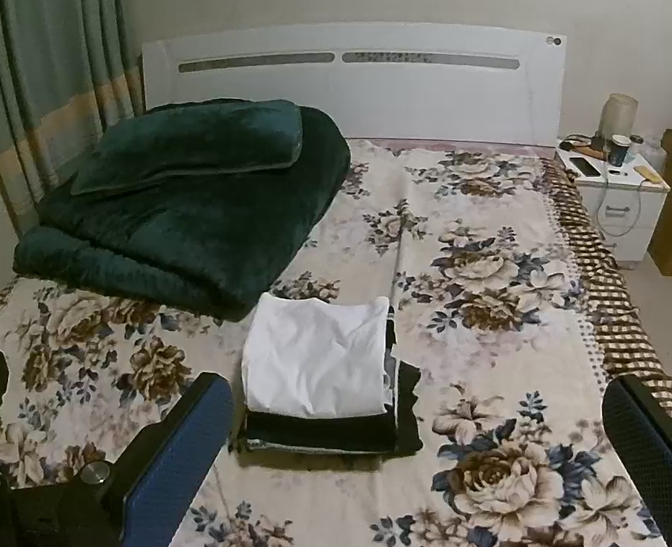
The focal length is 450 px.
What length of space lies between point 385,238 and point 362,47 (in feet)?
2.693

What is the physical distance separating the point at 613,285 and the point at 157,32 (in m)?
1.913

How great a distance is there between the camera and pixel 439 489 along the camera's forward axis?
627mm

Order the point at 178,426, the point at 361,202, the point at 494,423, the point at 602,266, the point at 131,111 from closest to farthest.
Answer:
the point at 178,426 < the point at 494,423 < the point at 602,266 < the point at 361,202 < the point at 131,111

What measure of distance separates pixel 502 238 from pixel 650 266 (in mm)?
1083

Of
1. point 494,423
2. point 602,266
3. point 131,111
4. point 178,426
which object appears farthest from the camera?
point 131,111

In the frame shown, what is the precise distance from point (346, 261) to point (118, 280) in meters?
0.567

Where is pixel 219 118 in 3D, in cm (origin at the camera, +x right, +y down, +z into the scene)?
(-33.7, -42.5, 116.0)

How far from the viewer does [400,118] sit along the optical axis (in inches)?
63.24

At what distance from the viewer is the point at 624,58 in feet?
4.352

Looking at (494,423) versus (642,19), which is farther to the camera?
(642,19)

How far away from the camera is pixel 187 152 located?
3.616ft

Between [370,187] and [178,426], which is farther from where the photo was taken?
[370,187]

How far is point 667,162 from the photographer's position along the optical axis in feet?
4.802

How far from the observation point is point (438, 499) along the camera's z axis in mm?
613

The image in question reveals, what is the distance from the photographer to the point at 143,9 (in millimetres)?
1524

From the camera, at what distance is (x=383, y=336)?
64.0 centimetres

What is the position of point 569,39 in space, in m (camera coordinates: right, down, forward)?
(0.861, -0.897, 1.340)

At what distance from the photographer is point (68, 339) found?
0.904 meters

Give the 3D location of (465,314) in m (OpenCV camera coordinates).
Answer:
(0.273, 0.089, 0.908)

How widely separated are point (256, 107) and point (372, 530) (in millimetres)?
1106

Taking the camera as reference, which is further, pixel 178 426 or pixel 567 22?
pixel 567 22

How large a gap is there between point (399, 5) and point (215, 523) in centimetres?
163.2
